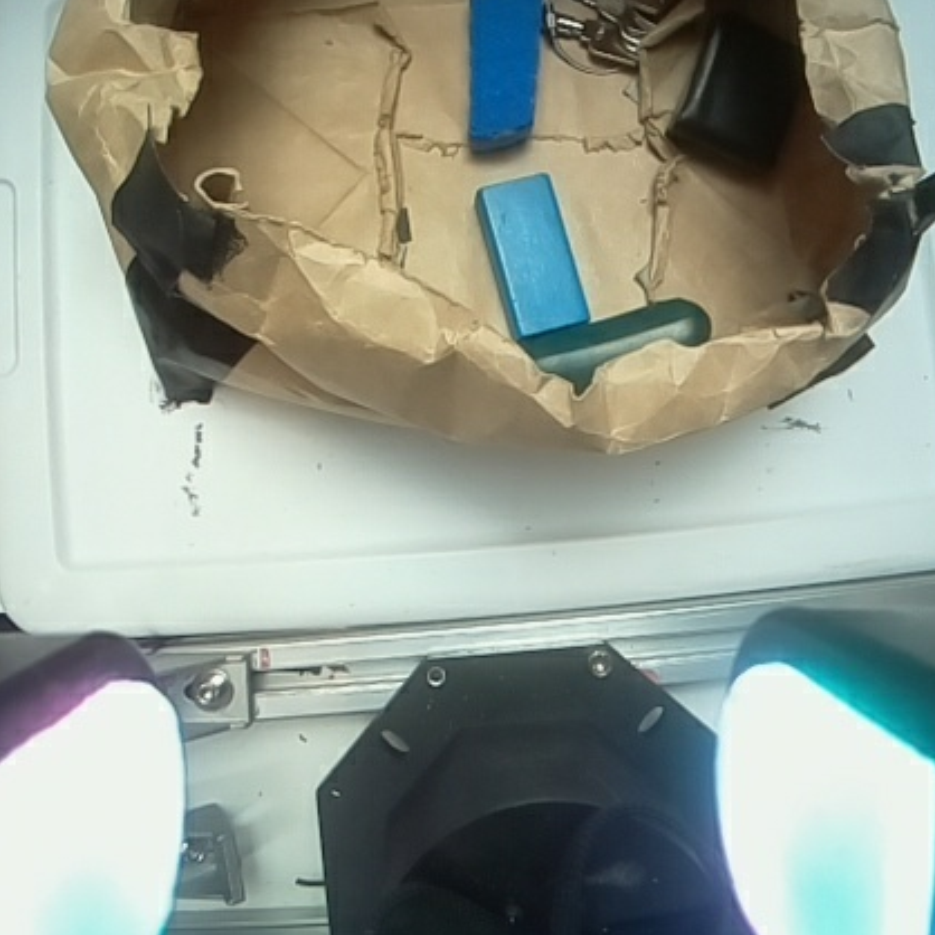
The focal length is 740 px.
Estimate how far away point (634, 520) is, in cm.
28.7
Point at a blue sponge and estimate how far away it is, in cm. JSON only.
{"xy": [508, 59], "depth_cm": 29.0}
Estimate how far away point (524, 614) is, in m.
0.29
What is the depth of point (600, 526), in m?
0.29
